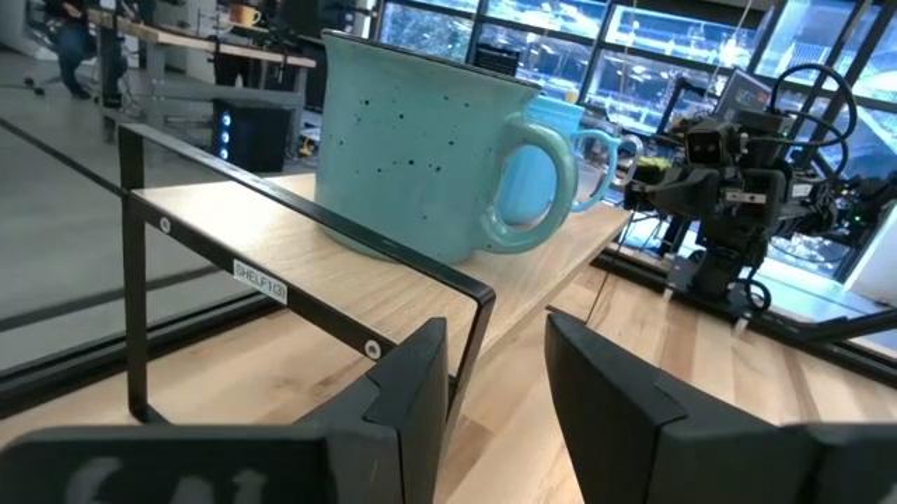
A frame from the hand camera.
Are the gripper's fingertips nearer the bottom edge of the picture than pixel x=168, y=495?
No.

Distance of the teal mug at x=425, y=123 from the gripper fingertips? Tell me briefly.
0.116 m away.

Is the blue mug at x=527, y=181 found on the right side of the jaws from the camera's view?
yes

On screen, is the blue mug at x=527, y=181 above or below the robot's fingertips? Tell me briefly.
In the image, the blue mug at x=527, y=181 is above the robot's fingertips.

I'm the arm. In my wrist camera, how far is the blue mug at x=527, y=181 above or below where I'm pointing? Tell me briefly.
0.006 m up relative to the gripper axis.

